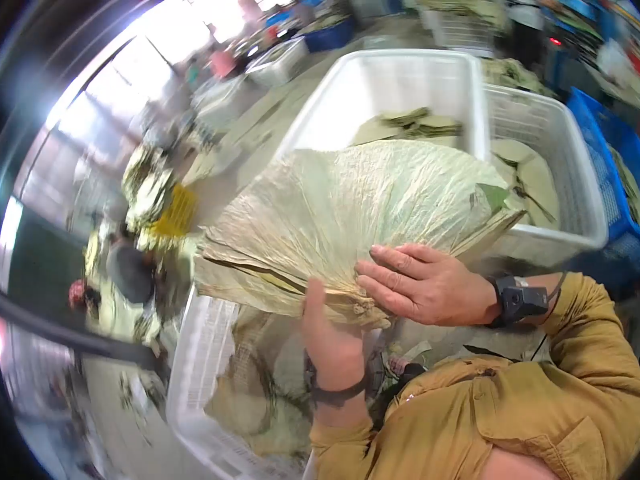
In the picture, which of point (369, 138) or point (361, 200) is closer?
point (361, 200)

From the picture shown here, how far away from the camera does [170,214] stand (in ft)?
7.783

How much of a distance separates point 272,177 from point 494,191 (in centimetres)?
32.7

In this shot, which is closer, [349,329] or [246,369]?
[349,329]

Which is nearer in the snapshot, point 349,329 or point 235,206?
point 349,329

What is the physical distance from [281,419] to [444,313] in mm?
755

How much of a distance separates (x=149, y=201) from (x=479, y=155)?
123.92 inches

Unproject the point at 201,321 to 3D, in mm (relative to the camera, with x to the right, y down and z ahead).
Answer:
(-428, 293, 776)

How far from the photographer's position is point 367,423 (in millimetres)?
300

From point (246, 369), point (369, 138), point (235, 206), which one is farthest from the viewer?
point (369, 138)

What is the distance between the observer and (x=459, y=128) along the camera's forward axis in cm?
100.7

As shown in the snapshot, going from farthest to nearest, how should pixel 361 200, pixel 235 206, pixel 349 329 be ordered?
pixel 235 206 > pixel 361 200 > pixel 349 329

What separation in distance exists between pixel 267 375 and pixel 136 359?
2.562m

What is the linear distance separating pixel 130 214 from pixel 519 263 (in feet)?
11.954

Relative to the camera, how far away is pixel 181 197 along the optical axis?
2.445 meters

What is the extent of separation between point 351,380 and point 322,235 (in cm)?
18.6

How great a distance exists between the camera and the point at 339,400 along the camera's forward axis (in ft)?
0.852

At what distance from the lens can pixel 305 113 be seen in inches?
33.03

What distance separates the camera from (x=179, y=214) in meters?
2.535

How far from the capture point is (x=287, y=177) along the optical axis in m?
0.374

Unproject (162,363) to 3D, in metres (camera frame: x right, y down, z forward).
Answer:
(-1.736, 1.348, 2.007)

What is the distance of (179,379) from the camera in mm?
682

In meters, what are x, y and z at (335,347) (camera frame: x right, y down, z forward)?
(0.015, 0.120, 0.254)
